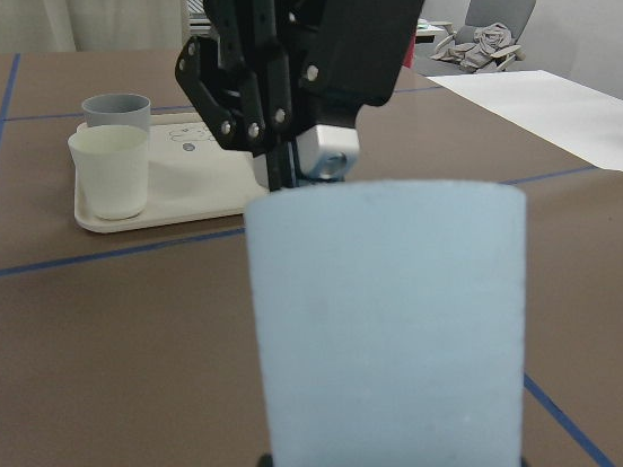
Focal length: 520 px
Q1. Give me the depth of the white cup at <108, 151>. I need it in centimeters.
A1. 56.0 centimeters

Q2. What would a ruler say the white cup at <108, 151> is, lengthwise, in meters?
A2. 0.100 meters

